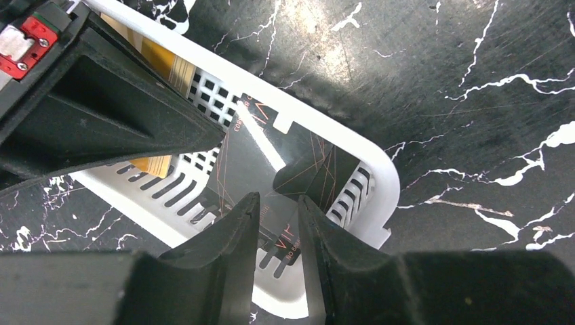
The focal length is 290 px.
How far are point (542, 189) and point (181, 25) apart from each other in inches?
7.70

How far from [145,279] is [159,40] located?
0.123m

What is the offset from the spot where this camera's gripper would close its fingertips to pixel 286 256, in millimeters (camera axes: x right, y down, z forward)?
(5, 34, 16)

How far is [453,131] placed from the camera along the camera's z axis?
0.431 feet

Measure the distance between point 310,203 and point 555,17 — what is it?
0.379 ft

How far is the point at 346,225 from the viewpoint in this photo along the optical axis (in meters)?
0.148

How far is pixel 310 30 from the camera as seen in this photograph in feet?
0.457

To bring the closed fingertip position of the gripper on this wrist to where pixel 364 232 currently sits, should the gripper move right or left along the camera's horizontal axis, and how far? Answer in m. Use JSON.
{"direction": "right", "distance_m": 0.038}

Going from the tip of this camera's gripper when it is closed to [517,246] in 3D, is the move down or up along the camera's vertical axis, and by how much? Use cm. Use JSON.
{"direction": "down", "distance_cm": 2.0}

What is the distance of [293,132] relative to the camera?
0.151 meters

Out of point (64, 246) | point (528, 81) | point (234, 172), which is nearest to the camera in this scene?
point (528, 81)

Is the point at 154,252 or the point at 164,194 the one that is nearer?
the point at 164,194

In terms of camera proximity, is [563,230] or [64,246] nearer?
[563,230]

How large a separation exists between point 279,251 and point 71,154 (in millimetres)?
115

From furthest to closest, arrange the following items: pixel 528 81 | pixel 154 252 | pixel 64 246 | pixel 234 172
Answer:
pixel 64 246, pixel 154 252, pixel 234 172, pixel 528 81

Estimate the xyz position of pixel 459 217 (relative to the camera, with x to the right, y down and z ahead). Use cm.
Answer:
(8.7, 2.6, 14.2)

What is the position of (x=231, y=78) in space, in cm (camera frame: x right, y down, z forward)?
(-2.1, -3.6, 12.1)

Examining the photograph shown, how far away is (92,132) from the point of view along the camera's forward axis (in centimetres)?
13.0

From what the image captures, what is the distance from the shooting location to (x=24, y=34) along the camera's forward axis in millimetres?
84

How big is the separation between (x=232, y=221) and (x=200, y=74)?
95 millimetres

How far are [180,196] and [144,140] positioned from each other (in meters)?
0.052

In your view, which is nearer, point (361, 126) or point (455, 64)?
point (455, 64)

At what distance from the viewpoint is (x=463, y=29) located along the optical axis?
0.387ft

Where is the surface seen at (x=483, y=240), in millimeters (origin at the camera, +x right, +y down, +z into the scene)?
(98, 36, 142)

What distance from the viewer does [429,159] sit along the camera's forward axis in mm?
139

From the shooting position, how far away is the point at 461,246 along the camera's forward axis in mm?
146

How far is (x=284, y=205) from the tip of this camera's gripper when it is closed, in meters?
0.017
